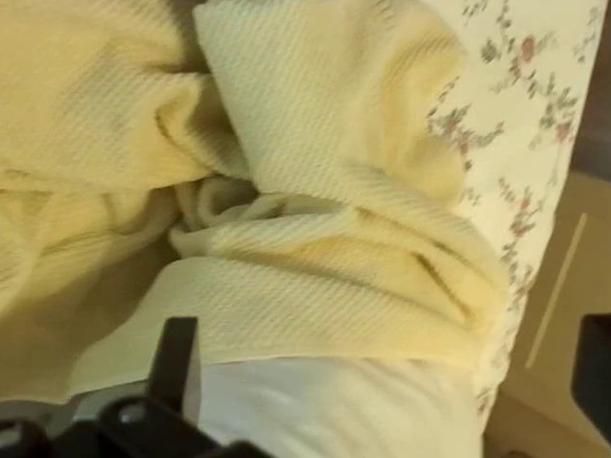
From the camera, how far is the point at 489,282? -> About 0.583 metres
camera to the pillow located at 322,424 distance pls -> About 0.381 metres
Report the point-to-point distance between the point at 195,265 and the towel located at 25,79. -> About 0.147 metres
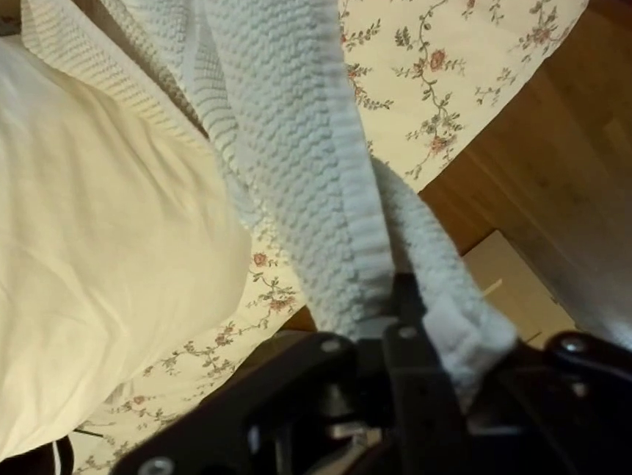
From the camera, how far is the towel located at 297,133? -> About 0.171 metres
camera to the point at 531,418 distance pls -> About 0.090 metres
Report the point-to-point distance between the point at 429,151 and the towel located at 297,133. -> About 0.596 metres
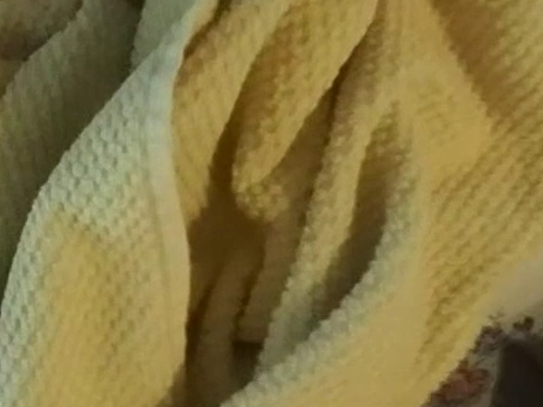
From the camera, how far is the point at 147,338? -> About 0.269 metres
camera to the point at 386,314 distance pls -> About 0.278 metres
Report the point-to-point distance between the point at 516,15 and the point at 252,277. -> About 0.106 metres
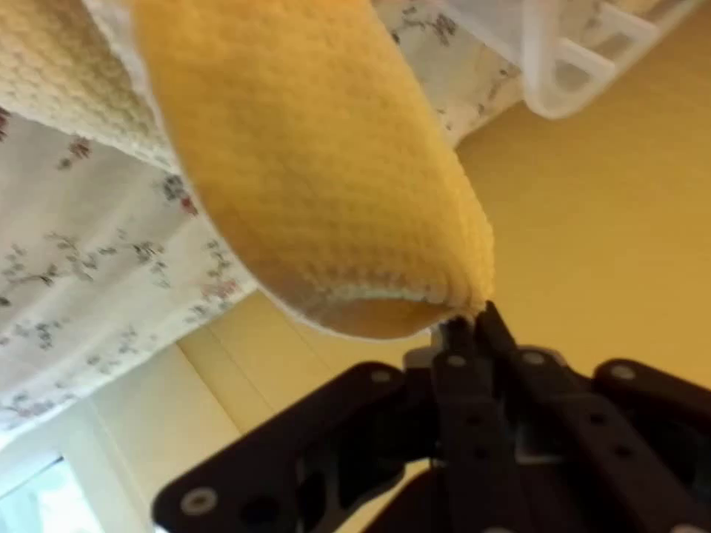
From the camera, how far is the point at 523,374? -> About 0.120 metres
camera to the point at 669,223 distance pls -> About 0.587 metres
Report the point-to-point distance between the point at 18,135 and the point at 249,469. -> About 0.322 metres
